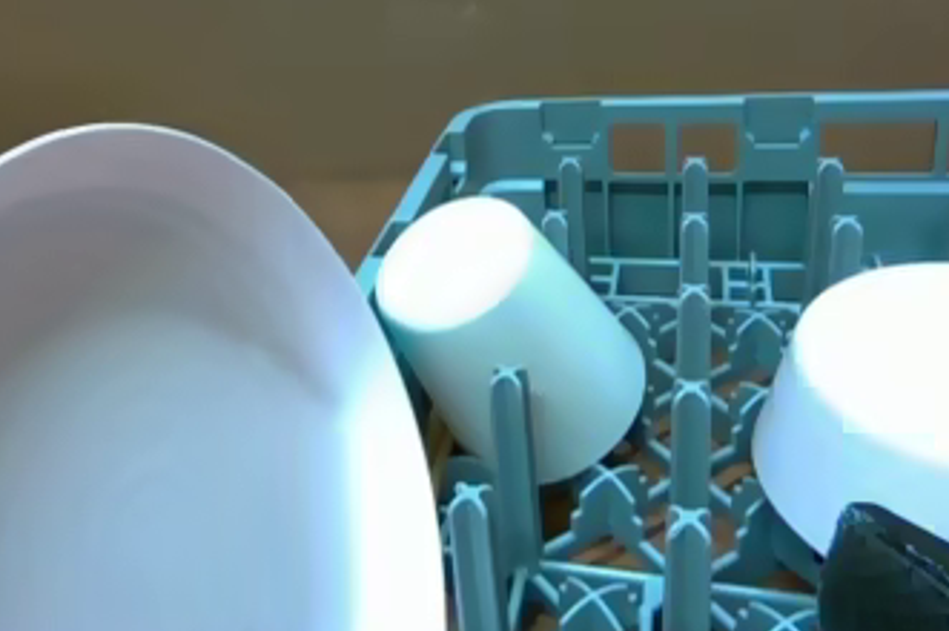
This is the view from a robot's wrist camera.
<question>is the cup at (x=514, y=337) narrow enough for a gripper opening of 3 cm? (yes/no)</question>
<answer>No.</answer>
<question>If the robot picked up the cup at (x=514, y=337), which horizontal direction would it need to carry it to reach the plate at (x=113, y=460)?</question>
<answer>Left.</answer>
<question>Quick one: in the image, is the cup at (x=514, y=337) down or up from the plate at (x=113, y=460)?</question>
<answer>Up.</answer>
